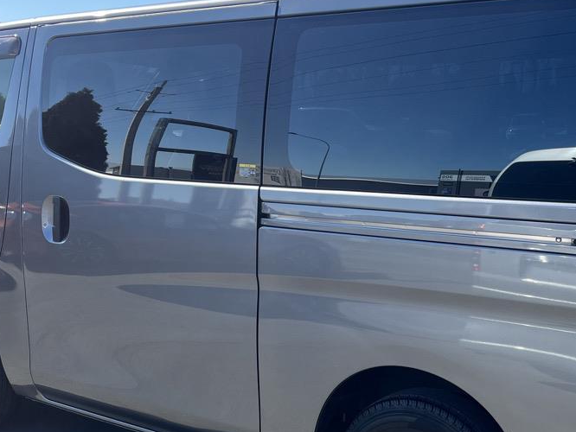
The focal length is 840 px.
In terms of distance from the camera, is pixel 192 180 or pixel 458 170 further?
pixel 192 180

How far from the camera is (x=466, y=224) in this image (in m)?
2.65

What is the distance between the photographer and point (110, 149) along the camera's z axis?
3810 mm

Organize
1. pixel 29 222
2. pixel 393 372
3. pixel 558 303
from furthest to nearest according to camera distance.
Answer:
pixel 29 222 → pixel 393 372 → pixel 558 303

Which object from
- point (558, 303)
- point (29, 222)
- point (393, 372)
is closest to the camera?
point (558, 303)

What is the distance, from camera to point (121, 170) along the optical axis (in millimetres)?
3742

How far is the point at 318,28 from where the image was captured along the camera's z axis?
317 cm

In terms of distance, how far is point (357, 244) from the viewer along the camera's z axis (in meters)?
2.91

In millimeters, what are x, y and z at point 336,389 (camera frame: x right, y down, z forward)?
(175, 630, 3038)

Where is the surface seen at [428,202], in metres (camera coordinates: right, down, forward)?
(0.47, -0.04, 2.75)

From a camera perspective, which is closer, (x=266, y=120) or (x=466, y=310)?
(x=466, y=310)

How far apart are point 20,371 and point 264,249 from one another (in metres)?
1.79

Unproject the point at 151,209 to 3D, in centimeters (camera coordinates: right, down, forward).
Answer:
(-56, -3, 358)

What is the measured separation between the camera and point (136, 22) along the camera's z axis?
12.4 ft

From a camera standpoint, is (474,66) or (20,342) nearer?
(474,66)

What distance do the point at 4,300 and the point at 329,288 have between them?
200cm

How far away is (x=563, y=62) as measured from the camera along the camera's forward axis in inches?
99.7

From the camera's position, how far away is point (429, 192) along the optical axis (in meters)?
2.77

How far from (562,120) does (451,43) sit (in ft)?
1.64

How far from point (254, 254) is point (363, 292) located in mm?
513

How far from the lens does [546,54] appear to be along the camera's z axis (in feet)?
8.44

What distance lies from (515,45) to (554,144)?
37 centimetres

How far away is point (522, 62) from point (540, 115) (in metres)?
0.19
